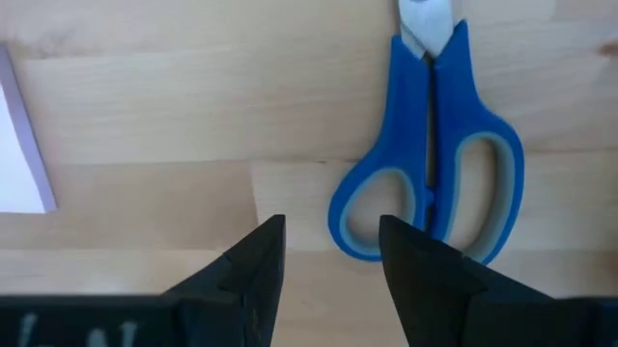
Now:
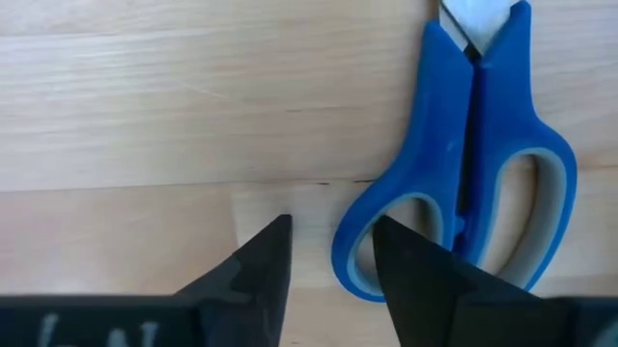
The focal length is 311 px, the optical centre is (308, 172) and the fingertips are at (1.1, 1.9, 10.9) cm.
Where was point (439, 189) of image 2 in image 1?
[411, 167]
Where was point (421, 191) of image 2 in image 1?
[397, 169]
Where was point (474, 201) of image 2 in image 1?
[440, 177]
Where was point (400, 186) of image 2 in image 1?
[379, 165]
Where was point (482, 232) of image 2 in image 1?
[447, 206]
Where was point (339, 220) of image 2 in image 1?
[333, 193]
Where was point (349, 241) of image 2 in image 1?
[340, 210]
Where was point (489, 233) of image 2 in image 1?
[453, 208]
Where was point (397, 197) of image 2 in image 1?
[378, 174]
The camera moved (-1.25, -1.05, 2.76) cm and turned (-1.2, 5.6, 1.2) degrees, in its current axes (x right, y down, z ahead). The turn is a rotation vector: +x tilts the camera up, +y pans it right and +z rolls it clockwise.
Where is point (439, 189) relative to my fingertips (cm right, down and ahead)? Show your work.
Match in image 1: (411, 167)
Lens distortion: small
Corrected for the turn = (411, 167) rotated by (1.2, -5.6, -1.2) degrees = (378, 159)
Shift in x = 378 − 439 = -61 px
Pixels from centre = 378 − 308 = 70 px
Depth = (focal length × move right − pixels from centre × move ahead) / shift = (311 × (-1.25) − 70 × 2.76) / (-61) = (-388.75 − 193.2) / (-61) = -581.95 / (-61) = 9.5 cm
Right of the camera = (x − centre x) × depth / focal length = (439 − 308) × 9.5 / 311 = 4.0 cm
Down from the camera = (y − centre y) × depth / focal length = (189 − 172) × 9.5 / 311 = 0.5 cm
Offset = (right, down, depth) − fingertips = (4.0, 0.5, 9.5) − (1.1, 1.9, 10.9) = (2.9, -1.4, -1.4) cm
Between the fingers? maybe
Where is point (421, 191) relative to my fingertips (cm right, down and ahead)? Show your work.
Match in image 1: (397, 169)
Lens distortion: small
Corrected for the turn = (397, 169) rotated by (1.2, -5.6, -1.2) degrees = (365, 161)
Shift in x = 365 − 421 = -56 px
Pixels from centre = 365 − 308 = 57 px
Depth = (focal length × move right − pixels from centre × move ahead) / shift = (311 × (-1.25) − 57 × 2.76) / (-56) = (-388.75 − 157.32) / (-56) = -546.07 / (-56) = 9.8 cm
Right of the camera = (x − centre x) × depth / focal length = (421 − 308) × 9.8 / 311 = 3.6 cm
Down from the camera = (y − centre y) × depth / focal length = (191 − 172) × 9.8 / 311 = 0.6 cm
Offset = (right, down, depth) − fingertips = (3.6, 0.6, 9.8) − (1.1, 1.9, 10.9) = (2.5, -1.3, -1.1) cm
Between the fingers? maybe
